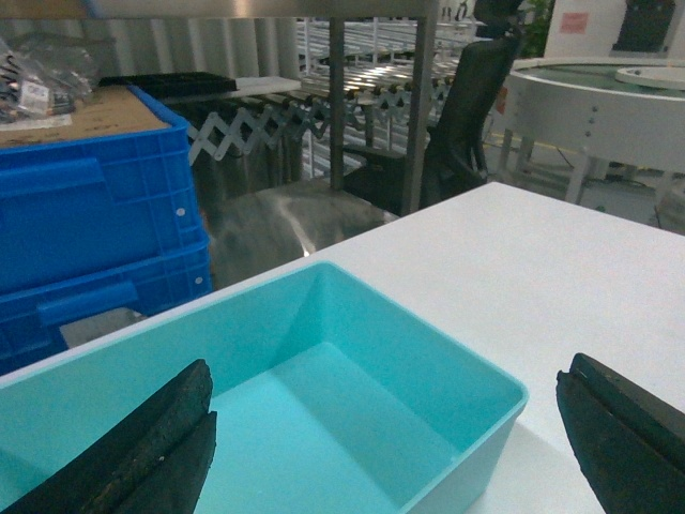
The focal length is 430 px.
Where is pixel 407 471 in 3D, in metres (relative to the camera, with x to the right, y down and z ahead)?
(0.043, 0.164, 0.346)

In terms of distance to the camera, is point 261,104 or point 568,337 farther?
point 261,104

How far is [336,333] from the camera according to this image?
18.11 inches

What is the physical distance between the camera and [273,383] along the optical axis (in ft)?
1.41

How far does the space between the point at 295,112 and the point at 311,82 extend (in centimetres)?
33.6

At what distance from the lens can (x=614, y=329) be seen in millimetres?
520

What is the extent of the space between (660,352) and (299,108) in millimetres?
1493

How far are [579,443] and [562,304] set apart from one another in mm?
517

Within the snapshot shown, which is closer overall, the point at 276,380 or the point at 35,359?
the point at 276,380

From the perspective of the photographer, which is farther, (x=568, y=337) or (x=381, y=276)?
(x=381, y=276)

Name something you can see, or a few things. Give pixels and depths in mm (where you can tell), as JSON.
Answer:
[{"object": "shelf", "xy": [420, 108], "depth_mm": 1176}, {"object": "blue box", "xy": [353, 396], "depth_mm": 413}, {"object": "tabletop", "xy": [535, 268]}, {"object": "stacked crates", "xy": [97, 224], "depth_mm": 511}]

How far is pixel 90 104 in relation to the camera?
2.292 ft

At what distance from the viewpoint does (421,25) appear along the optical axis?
1.09 m

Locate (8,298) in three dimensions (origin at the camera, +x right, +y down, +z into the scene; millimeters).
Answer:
(-390, 34, 487)

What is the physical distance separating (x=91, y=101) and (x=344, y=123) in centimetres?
91.8

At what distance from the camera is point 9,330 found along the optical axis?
1.650 feet

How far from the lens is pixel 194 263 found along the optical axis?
0.60m

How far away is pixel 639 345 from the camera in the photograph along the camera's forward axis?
49.4cm
